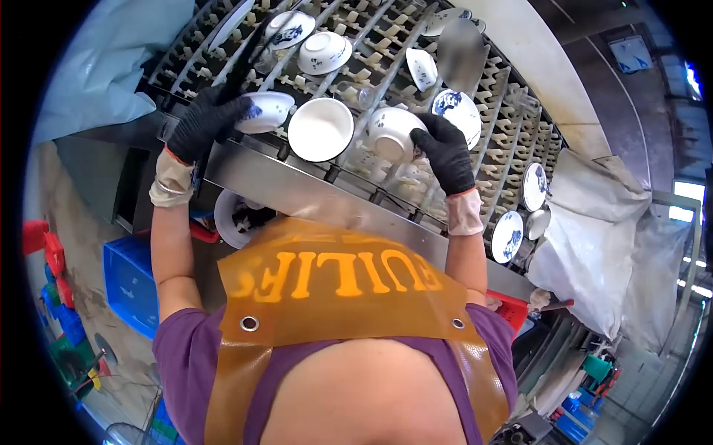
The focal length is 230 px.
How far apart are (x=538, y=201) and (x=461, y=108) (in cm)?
42.0

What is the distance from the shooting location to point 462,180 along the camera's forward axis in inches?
11.70

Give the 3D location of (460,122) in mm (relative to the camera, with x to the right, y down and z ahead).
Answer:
(203, -227, 469)

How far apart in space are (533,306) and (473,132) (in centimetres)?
73.5

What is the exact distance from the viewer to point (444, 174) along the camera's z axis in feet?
1.018

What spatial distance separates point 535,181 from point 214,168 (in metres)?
0.857

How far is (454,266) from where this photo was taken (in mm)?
369

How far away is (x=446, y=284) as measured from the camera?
25.2cm

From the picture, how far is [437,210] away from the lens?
54.0 cm

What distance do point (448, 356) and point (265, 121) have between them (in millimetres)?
344

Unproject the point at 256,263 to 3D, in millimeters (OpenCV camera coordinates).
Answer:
(-122, 45, 213)

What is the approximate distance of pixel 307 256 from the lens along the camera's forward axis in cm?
22.4

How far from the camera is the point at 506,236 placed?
592 mm

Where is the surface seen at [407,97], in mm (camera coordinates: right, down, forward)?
(79, -278, 458)

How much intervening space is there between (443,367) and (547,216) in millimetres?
667

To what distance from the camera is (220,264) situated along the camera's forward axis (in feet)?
0.689

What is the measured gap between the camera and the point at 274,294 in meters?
0.183
